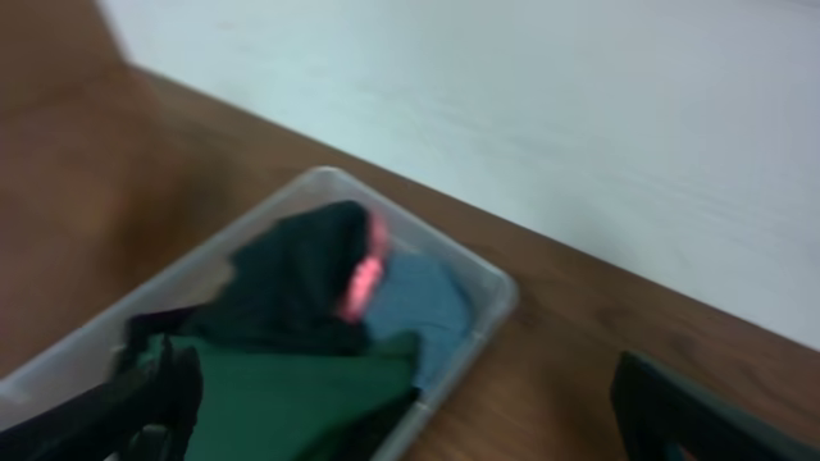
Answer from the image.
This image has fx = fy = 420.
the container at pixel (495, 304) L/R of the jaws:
right
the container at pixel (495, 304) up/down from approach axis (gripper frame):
down 16.1 centimeters
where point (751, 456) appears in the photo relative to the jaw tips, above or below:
below
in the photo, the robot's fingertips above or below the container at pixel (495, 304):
below
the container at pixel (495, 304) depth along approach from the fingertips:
26.3 centimeters
